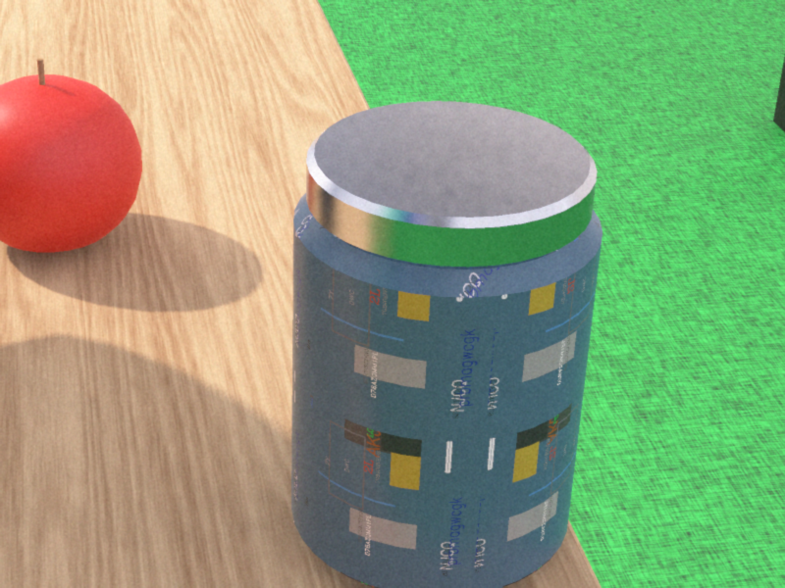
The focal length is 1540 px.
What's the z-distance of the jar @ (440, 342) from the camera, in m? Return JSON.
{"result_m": 0.4}
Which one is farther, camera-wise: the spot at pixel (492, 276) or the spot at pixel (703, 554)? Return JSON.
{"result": "spot at pixel (703, 554)"}
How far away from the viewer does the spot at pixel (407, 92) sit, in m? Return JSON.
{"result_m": 2.9}
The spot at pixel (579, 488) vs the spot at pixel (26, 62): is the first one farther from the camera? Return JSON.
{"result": true}
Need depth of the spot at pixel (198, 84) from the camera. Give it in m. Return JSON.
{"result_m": 0.8}
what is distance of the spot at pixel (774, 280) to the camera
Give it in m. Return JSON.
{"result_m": 2.3}
